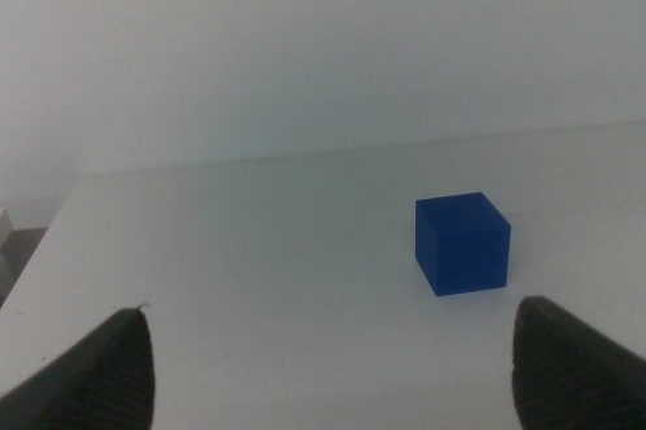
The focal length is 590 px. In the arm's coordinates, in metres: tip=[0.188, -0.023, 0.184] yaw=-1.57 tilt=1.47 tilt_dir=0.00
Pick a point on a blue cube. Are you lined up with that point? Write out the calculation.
Blue cube: at (463, 228)
Spot straight below the gripper: below the picture
Gap right in the picture ≈ 0.088 m
Gap up in the picture ≈ 0.241 m
Picture right, in the arm's axes = (cos(yaw), sin(yaw)) = (cos(-1.57), sin(-1.57)) = (0.001, -1.000)
Picture up, in the arm's axes = (-sin(yaw), cos(yaw)) = (1.000, 0.001)
Move = gap right * picture right + gap up * picture up = 0.088 * (0.001, -1.000) + 0.241 * (1.000, 0.001) = (0.241, -0.088) m
Target = tip + move = (0.188, -0.023) + (0.241, -0.088) = (0.429, -0.111) m
Distance to move = sqrt(0.241^2 + (-0.088)^2) = 0.257 m
Lined up (within 0.02 m)? 0.257 >= 0.02, so no
